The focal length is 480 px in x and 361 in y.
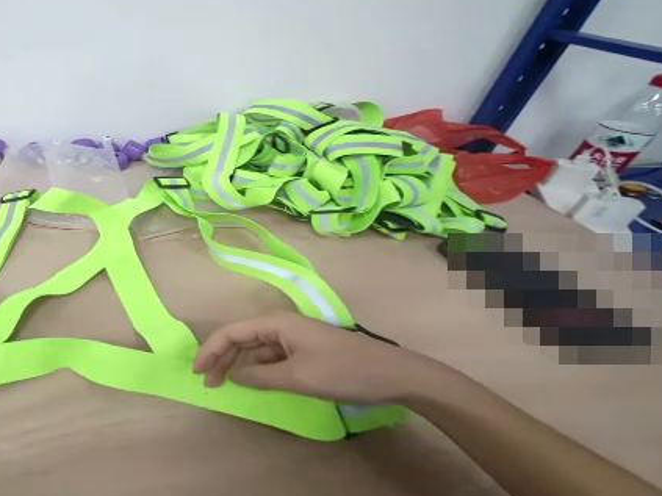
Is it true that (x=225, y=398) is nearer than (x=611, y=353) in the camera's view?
Yes

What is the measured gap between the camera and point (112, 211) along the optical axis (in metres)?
0.50

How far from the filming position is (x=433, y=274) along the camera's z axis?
2.230ft

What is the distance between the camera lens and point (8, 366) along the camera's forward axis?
35.0 cm

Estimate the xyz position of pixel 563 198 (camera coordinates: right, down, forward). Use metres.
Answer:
(0.296, -0.106, 0.922)

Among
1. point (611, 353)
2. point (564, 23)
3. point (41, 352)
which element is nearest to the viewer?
point (41, 352)

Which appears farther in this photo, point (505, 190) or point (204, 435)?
point (505, 190)

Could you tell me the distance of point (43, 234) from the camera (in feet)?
1.62

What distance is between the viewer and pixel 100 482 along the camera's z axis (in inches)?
13.01

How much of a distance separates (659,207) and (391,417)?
2.360 ft

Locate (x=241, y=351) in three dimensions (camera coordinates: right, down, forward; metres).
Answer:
(-0.066, 0.106, 0.413)

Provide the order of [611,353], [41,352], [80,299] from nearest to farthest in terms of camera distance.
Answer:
1. [41,352]
2. [80,299]
3. [611,353]

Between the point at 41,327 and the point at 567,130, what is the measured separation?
0.96 m

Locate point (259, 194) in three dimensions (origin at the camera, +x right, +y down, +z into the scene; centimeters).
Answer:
(-7.4, -7.8, 61.2)

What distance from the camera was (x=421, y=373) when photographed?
0.38m

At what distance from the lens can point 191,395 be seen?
0.40 meters

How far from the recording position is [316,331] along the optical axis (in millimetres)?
384

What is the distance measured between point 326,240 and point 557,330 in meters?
0.22

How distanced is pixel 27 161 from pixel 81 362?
0.41 meters

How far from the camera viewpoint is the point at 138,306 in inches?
17.44

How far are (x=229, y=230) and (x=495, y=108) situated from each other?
53.8 cm

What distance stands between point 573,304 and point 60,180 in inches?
20.73

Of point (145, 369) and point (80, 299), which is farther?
point (80, 299)
